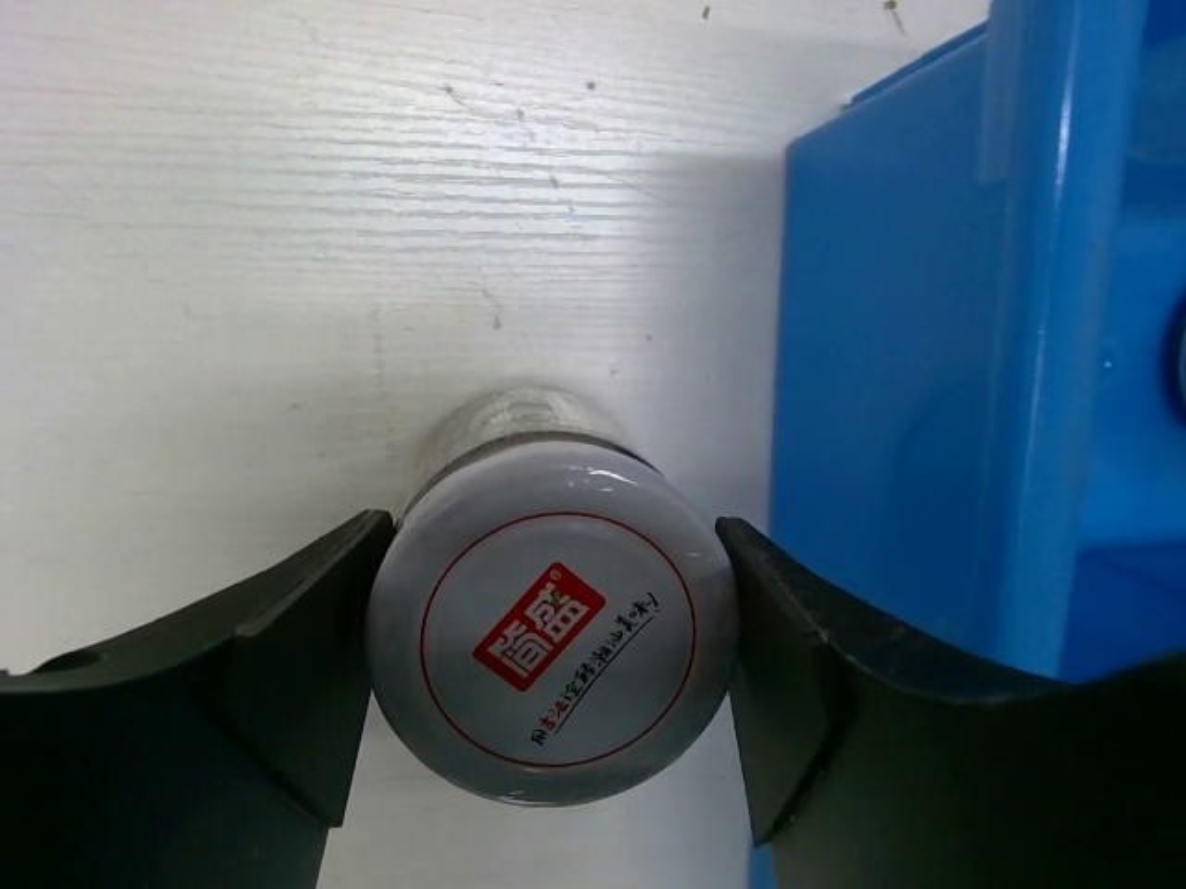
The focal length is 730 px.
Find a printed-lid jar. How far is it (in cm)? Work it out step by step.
Position in the image: (553, 612)
Endpoints: (393, 544), (731, 673)
Size in the image = √((731 − 393)² + (673 − 544)²) = 362 px
Real size ≈ 5.8 cm
Depth = focal length × real size ÷ size in the image = 730 × 5.8 ÷ 362 = 11.7 cm
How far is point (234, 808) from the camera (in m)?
0.081
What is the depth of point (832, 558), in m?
0.181
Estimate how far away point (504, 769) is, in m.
0.116
